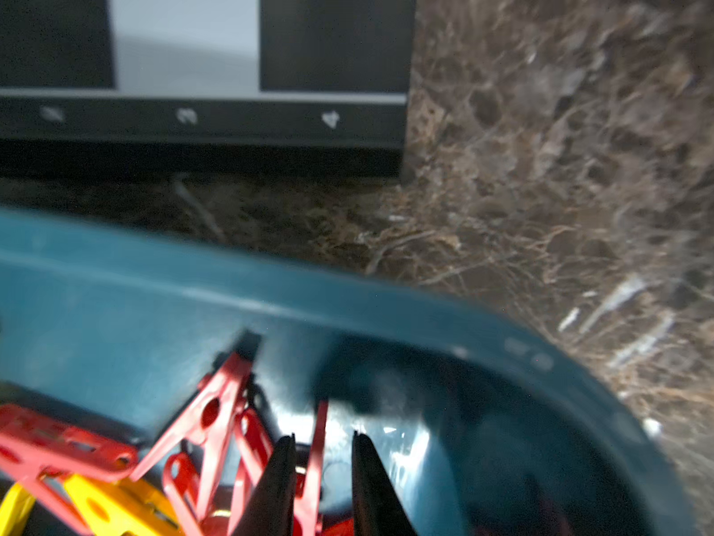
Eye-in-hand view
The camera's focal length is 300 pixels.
Should someone who says the yellow clothespin at <121, 508> appears right of the gripper in the wrist camera view be corrected?
=> yes
Between saying the red clothespin at <35, 447> is on the photo's right and saying it is on the photo's left, which is the mistake, the first or the second?
=> the first
If the gripper and the yellow clothespin at <121, 508> were listed in the camera's left-to-right order, would the yellow clothespin at <121, 508> come last?
=> no
Would it be wrong to say the gripper is to the right of the red clothespin at <35, 447> in the wrist camera image?
=> no
